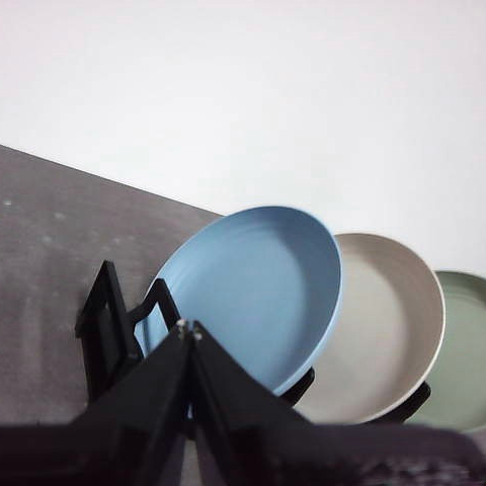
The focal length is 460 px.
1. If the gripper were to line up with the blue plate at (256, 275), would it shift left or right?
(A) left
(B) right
B
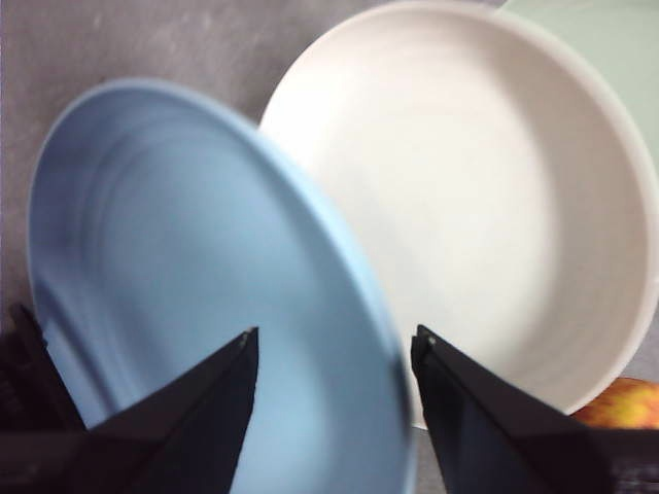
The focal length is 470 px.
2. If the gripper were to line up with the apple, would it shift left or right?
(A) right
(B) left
A
